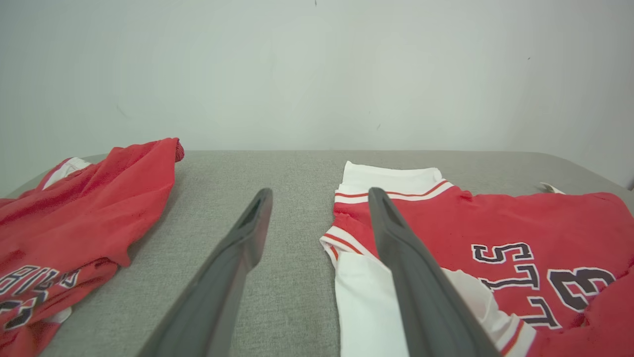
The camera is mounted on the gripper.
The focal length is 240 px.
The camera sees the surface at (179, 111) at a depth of 48.6cm.
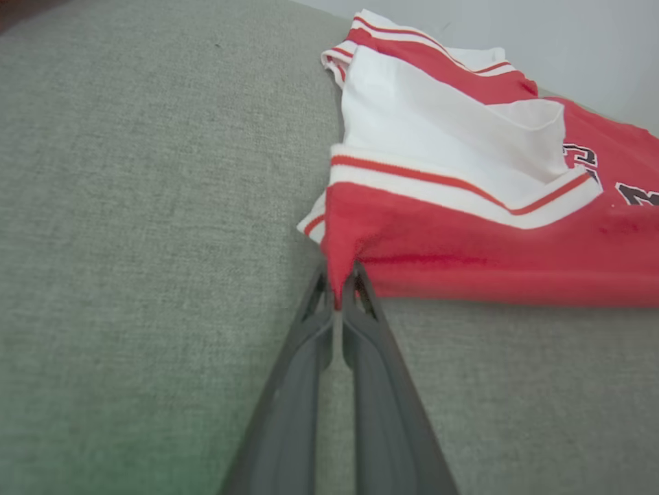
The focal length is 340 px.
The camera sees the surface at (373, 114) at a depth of 17.6cm.
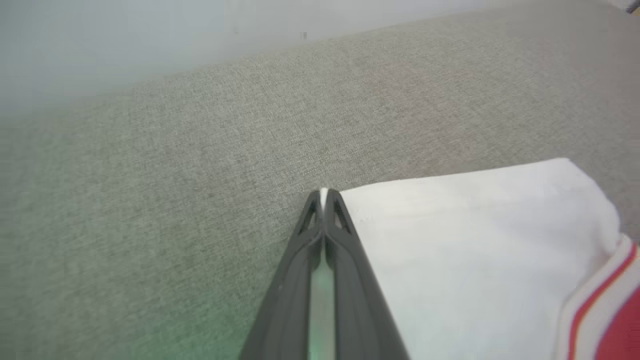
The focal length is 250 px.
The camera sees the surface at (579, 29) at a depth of 26.2cm.
